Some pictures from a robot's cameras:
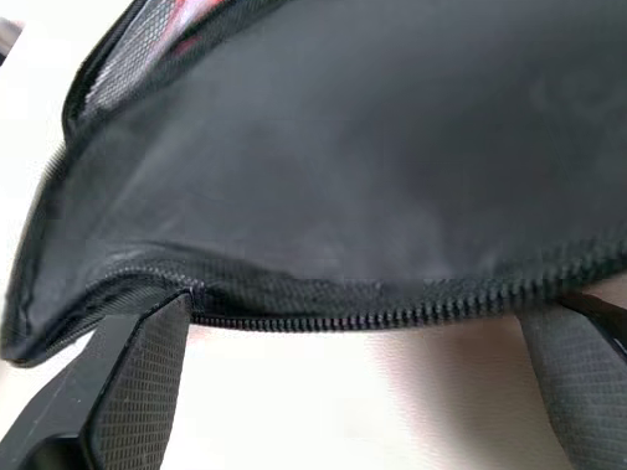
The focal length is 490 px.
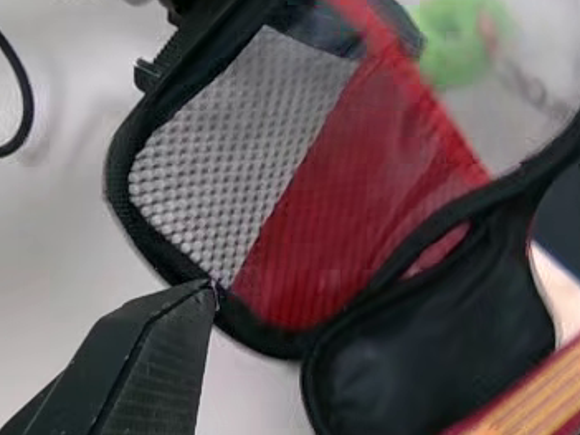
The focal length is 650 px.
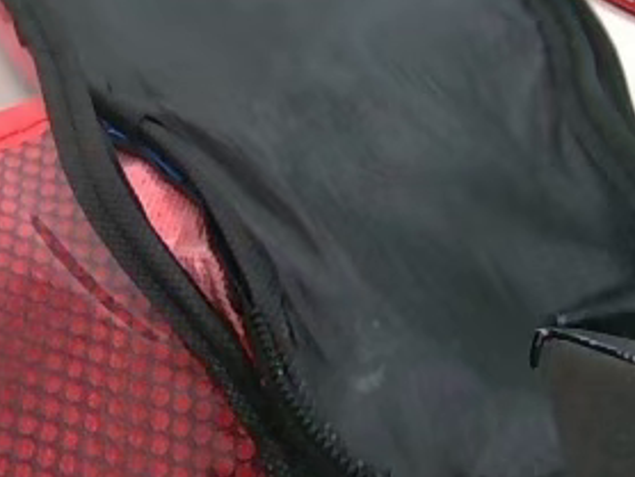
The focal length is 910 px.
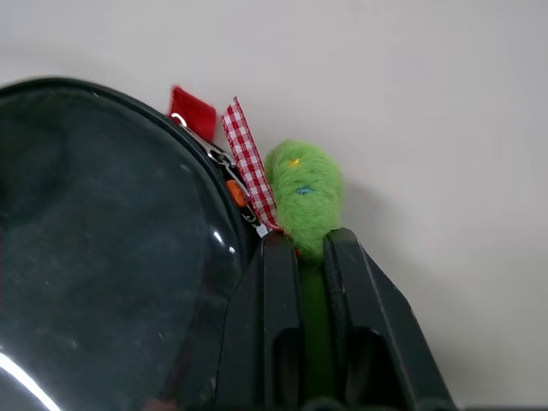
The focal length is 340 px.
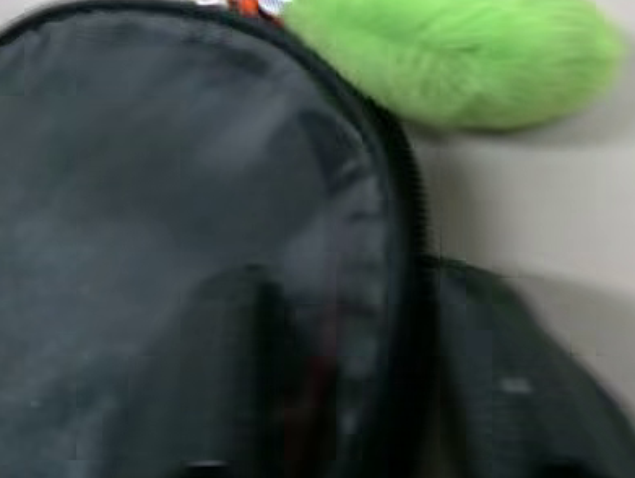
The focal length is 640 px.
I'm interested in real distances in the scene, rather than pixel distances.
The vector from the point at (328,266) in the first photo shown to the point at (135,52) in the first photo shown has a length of 21 cm.
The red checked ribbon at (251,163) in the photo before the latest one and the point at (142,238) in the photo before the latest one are 5 cm apart.
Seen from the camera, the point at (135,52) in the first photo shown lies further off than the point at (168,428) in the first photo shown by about 18 cm.
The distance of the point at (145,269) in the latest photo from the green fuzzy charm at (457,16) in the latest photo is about 7 cm.
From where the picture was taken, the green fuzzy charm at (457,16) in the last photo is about 12 cm away.
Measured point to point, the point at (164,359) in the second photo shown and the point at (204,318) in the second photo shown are 2 cm apart.
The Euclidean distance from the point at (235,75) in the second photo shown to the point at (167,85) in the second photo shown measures 2 cm.
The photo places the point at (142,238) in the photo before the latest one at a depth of 12 cm.
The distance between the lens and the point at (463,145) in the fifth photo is 13 cm.
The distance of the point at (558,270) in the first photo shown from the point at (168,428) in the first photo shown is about 7 cm.
